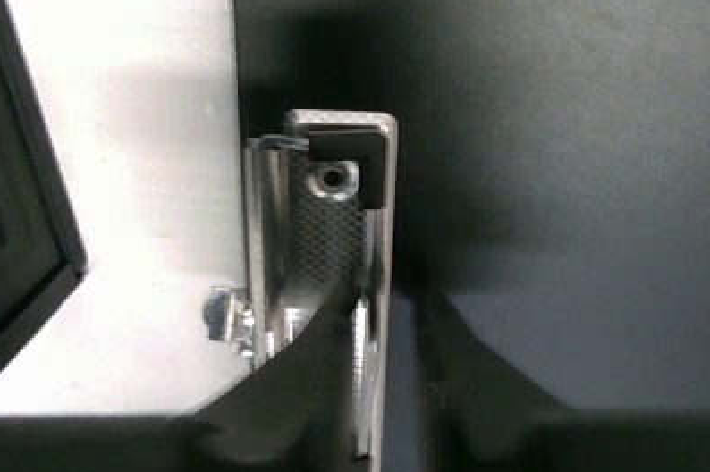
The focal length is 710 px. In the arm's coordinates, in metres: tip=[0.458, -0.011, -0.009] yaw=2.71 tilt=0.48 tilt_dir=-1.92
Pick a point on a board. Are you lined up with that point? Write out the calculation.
Board: pixel (667, 20)
Spot straight below the gripper: (380, 295)
Offset right in the picture: about 0.054 m
Offset up in the picture: about 0.057 m
Picture right, in the arm's axes = (cos(yaw), sin(yaw)) = (cos(2.71), sin(2.71)) = (-0.908, 0.418)
Picture up, in the arm's axes = (-sin(yaw), cos(yaw)) = (-0.418, -0.908)
Move = offset right * picture right + offset up * picture up = 0.054 * (-0.908, 0.418) + 0.057 * (-0.418, -0.908) = (-0.073, -0.029) m
Target = tip + move = (0.458, -0.011) + (-0.073, -0.029) = (0.385, -0.040) m
Distance to move = sqrt((-0.073)^2 + (-0.029)^2) = 0.079 m
Lined up (within 0.02 m)? 0.079 >= 0.02, so no
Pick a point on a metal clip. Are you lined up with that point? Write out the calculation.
Metal clip: pixel (319, 217)
Spot straight below the gripper: (380, 295)
Offset right in the picture: about -0.011 m
Offset up in the picture: about 0.021 m
Picture right, in the arm's axes = (cos(yaw), sin(yaw)) = (cos(2.71), sin(2.71)) = (-0.908, 0.418)
Picture up, in the arm's axes = (-sin(yaw), cos(yaw)) = (-0.418, -0.908)
Move = offset right * picture right + offset up * picture up = -0.011 * (-0.908, 0.418) + 0.021 * (-0.418, -0.908) = (0.001, -0.024) m
Target = tip + move = (0.458, -0.011) + (0.001, -0.024) = (0.459, -0.035) m
Distance to move = sqrt(0.001^2 + (-0.024)^2) = 0.024 m
Lined up (within 0.02 m)? 0.024 >= 0.02, so no
